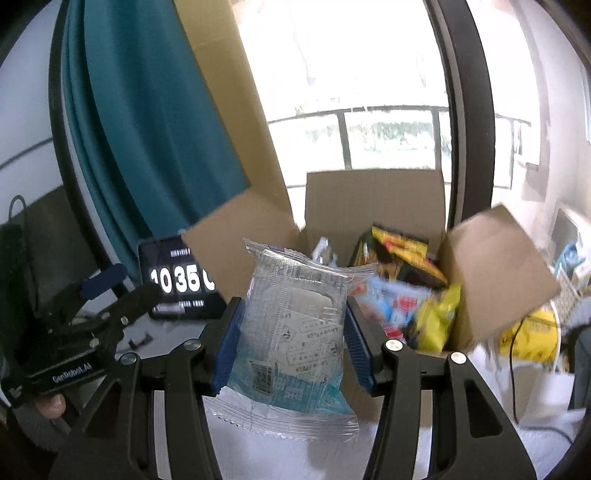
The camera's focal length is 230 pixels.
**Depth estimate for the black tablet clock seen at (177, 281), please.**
Close to 0.410 m.

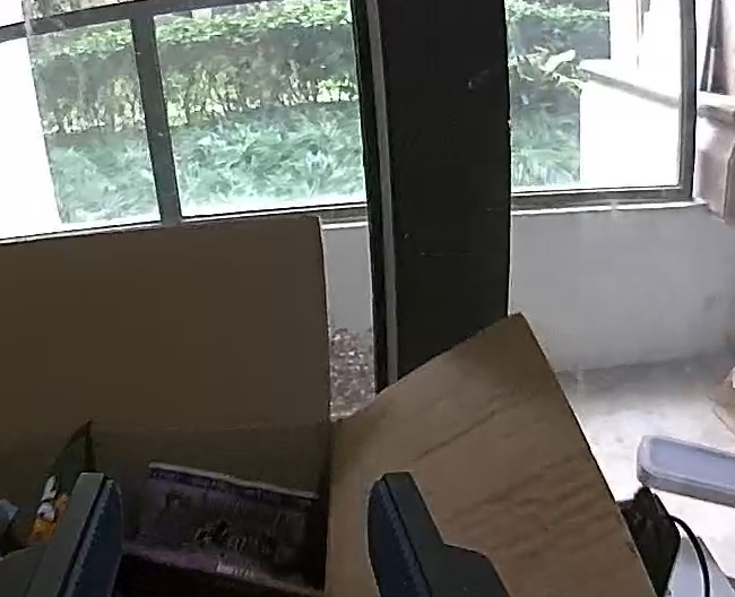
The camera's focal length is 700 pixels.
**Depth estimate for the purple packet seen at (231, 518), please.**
Close to 0.377 m.

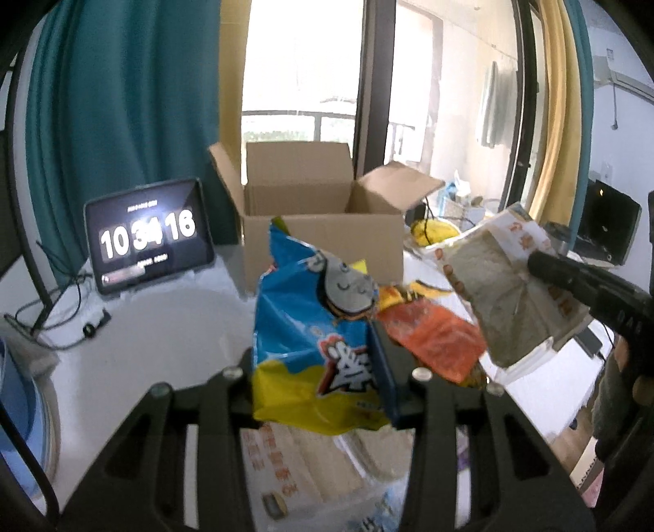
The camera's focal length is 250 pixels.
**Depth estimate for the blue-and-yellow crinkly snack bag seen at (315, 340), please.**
Close to 0.085 m.

